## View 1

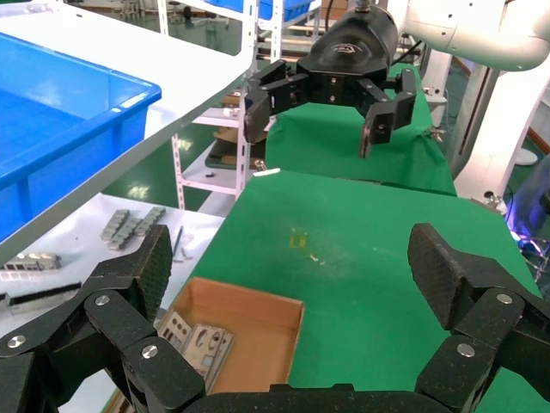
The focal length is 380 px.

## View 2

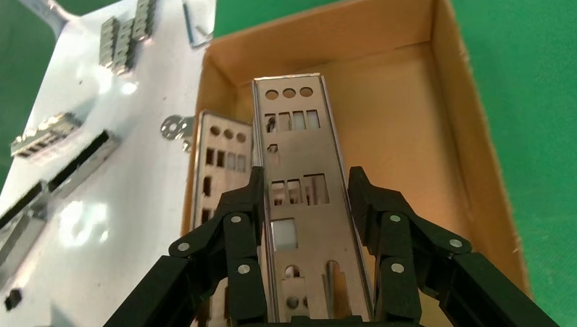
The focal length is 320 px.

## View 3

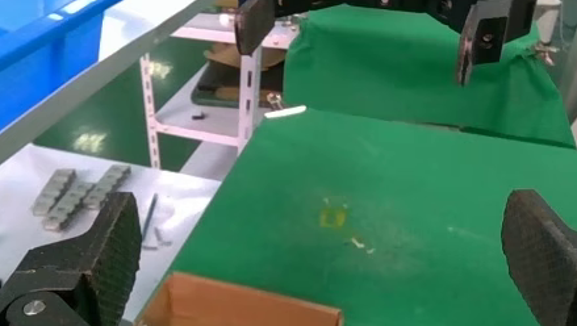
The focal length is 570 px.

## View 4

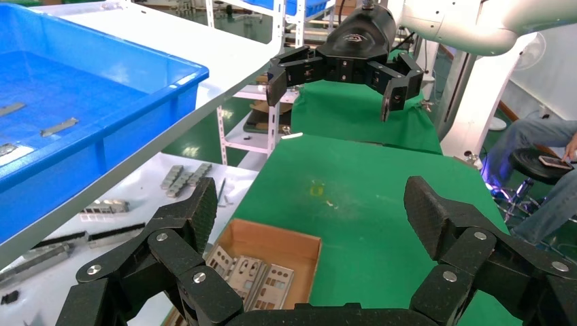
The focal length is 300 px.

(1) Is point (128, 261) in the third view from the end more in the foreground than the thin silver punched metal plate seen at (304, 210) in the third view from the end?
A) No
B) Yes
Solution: A) No
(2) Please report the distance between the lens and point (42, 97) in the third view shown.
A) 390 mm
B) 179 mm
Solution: A) 390 mm
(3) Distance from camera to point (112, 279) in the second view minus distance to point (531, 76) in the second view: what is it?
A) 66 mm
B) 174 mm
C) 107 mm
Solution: B) 174 mm
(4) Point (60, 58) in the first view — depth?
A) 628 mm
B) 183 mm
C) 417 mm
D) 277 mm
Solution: C) 417 mm
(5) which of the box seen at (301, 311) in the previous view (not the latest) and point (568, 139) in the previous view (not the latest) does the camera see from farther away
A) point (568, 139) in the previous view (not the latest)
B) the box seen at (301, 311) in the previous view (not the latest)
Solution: A) point (568, 139) in the previous view (not the latest)
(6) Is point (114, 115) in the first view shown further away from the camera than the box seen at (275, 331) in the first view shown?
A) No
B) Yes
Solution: A) No
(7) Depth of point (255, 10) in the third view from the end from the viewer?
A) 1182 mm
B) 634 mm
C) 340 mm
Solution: C) 340 mm
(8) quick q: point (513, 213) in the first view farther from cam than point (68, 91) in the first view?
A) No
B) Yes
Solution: B) Yes
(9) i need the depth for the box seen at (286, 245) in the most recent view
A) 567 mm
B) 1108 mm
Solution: A) 567 mm
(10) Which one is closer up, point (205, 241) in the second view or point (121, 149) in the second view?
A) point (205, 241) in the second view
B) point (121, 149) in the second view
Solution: A) point (205, 241) in the second view
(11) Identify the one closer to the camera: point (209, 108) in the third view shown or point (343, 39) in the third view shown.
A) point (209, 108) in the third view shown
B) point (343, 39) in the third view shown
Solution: B) point (343, 39) in the third view shown
